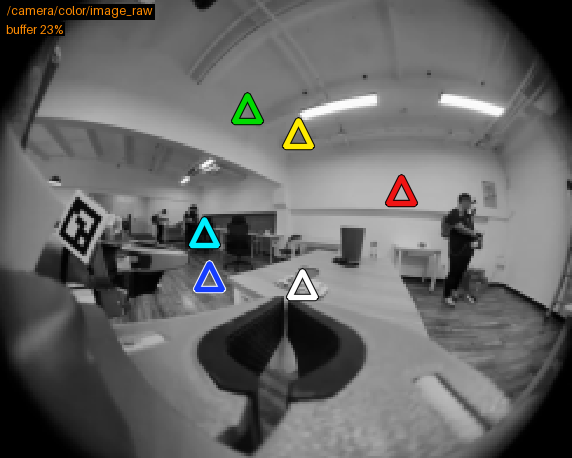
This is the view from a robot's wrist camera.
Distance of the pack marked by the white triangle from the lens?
1.7 feet

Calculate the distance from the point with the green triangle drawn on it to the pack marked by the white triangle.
10.6 feet

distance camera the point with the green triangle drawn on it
6.9 feet

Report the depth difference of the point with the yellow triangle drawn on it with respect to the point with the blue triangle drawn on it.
2.1 feet

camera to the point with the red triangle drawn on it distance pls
7.4 feet

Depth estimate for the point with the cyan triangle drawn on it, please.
12.3 feet

